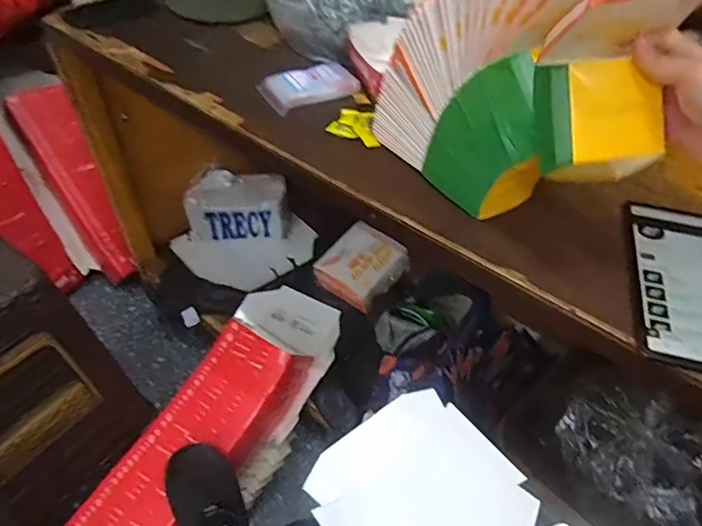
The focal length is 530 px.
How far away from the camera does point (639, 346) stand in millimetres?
511

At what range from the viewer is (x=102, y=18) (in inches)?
38.95

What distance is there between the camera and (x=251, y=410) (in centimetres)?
109.5

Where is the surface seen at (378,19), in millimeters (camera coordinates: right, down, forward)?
(48, -413, 892)

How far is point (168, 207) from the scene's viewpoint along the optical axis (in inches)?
57.68

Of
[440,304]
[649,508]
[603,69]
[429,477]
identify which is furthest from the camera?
[440,304]

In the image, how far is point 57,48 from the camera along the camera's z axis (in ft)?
3.529

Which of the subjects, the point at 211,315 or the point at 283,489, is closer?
the point at 283,489

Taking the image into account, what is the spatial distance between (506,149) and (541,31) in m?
0.118

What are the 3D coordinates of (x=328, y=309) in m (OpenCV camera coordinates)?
(-0.052, 0.112, 1.267)

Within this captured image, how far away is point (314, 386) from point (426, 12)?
81.9cm

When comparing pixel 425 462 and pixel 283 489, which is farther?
pixel 283 489

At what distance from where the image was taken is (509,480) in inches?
20.11

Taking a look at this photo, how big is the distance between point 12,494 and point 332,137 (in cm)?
92.9

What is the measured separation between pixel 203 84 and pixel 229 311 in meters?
0.643

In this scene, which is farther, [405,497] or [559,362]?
[559,362]

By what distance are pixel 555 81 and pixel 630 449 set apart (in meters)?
0.664

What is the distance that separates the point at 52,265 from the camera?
4.965ft

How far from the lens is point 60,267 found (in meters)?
1.523

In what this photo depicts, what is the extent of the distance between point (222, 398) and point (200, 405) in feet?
0.153

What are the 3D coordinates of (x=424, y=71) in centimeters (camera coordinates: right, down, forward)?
(8.7, -22.5, 61.6)

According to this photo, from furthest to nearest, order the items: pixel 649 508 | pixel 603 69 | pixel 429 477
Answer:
1. pixel 649 508
2. pixel 429 477
3. pixel 603 69

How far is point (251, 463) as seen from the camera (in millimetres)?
1139
